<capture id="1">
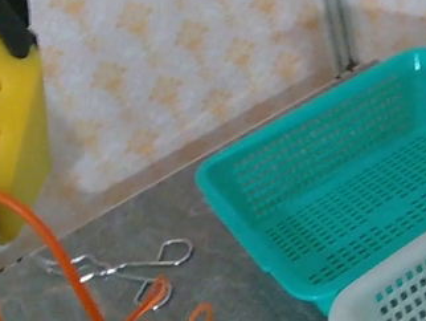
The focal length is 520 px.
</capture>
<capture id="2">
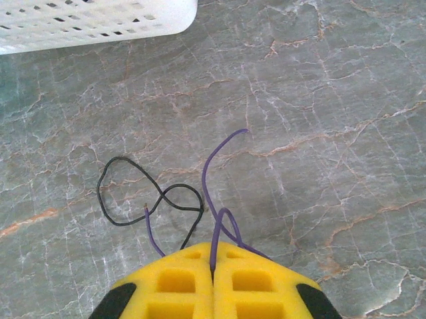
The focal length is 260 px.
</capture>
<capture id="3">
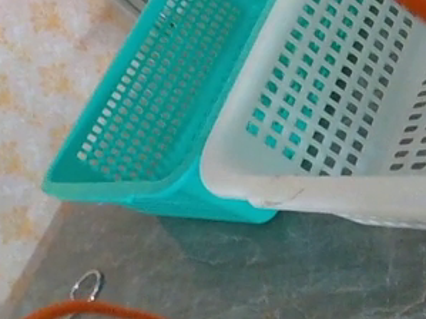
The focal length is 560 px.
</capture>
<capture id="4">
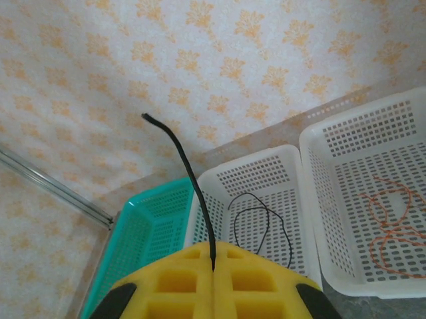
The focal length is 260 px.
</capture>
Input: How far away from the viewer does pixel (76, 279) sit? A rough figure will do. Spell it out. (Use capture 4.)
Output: eight hundred forty-two millimetres
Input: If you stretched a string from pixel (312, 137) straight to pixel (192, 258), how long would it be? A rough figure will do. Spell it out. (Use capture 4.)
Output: five hundred thirty-seven millimetres
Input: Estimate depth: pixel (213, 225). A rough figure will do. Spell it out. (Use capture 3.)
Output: four hundred seventy-four millimetres
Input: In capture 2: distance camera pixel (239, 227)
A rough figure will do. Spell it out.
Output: one hundred fifty-five millimetres
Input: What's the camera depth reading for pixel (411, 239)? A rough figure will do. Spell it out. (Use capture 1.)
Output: four hundred ten millimetres
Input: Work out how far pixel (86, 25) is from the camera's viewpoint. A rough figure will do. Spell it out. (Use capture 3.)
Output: eight hundred fifty-five millimetres
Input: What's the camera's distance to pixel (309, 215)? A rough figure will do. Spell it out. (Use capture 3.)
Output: three hundred ninety-four millimetres
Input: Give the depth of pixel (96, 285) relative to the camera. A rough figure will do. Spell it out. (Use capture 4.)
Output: six hundred nineteen millimetres
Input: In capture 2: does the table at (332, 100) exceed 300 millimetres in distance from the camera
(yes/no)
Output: no
